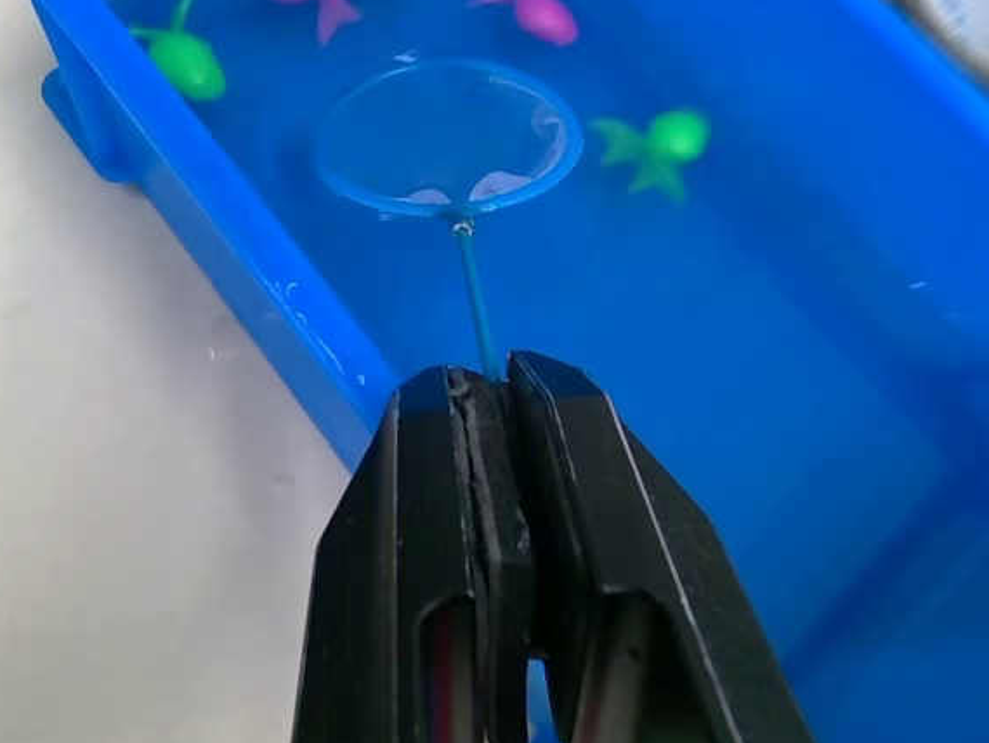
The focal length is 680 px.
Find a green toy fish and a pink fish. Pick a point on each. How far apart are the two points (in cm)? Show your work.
Green toy fish: pixel (674, 143), depth ≈ 20.6 cm
Pink fish: pixel (543, 14), depth ≈ 21.3 cm
Gap in the image plane ≈ 5.8 cm
Depth gap = 21.3 − 20.6 = 0.7 cm
Straight-line distance = √(gap in the image plane² + depth gap²) = √(5.8² + 0.7²) = 5.8 cm
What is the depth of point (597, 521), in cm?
6.0
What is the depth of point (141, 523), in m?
0.164
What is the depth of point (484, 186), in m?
0.177
